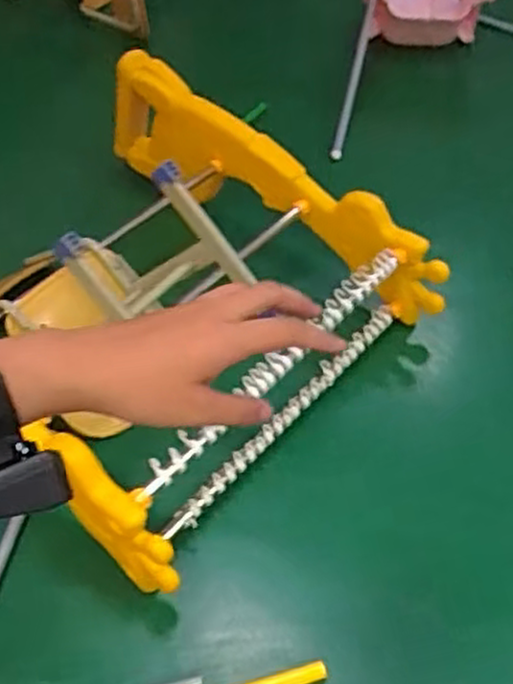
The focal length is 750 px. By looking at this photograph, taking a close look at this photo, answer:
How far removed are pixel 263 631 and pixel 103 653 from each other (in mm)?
290

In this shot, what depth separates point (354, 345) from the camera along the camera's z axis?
176.3 cm

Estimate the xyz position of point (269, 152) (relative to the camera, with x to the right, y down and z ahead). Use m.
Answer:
(0.030, -0.468, 1.861)

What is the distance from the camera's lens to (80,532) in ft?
4.537

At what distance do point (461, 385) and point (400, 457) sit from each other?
445mm

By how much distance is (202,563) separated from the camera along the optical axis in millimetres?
1449

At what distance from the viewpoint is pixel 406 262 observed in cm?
178.2

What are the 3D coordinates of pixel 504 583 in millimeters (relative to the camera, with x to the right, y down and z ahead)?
(473, 464, 1506)

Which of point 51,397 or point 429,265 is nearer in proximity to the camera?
point 51,397

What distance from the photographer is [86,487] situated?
1.276 meters

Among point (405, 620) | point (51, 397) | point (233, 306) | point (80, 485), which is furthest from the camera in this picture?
point (405, 620)

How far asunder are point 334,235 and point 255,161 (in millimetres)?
277

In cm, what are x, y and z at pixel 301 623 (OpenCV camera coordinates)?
(7.9, 50.8, 138.1)

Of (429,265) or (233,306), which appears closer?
(233,306)

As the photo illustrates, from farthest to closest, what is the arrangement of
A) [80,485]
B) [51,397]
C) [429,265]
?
1. [429,265]
2. [80,485]
3. [51,397]

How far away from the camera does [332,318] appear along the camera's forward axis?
5.271 feet

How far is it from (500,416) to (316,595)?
0.891m

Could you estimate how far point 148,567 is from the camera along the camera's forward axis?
1.340 meters

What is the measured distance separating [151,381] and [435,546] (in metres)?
1.312

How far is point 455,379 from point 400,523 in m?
0.620

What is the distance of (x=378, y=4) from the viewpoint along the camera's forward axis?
269.5 centimetres

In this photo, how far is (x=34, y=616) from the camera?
52.75 inches
